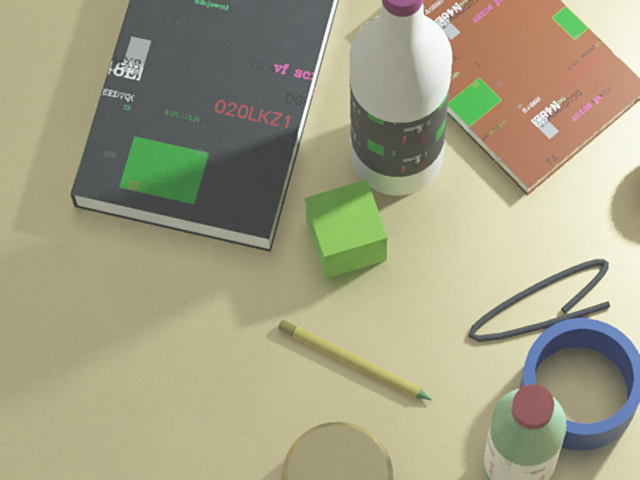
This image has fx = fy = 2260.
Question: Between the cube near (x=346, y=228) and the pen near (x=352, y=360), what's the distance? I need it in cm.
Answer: Around 10cm.

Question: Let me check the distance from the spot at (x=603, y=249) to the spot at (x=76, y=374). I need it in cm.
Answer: My estimate is 43cm.

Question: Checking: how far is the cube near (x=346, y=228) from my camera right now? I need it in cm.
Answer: About 178cm.

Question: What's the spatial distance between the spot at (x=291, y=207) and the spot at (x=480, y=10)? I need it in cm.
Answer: Straight line: 23cm.

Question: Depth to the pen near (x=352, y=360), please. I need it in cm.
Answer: It's about 178cm away.

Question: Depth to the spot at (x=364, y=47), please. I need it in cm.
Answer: The depth is 166cm.

